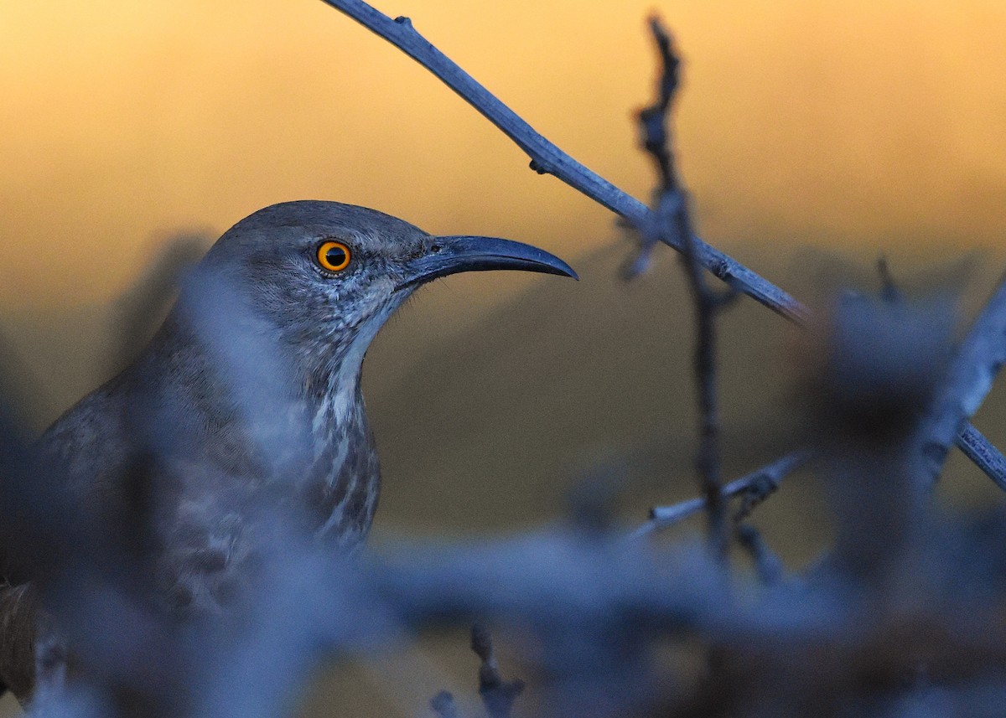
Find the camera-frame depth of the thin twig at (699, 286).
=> 33.5 cm
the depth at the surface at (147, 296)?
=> 35.1 cm
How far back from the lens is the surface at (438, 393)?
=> 40.5 cm
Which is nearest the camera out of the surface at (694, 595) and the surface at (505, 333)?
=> the surface at (694, 595)
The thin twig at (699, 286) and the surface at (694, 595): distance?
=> 6.2 cm
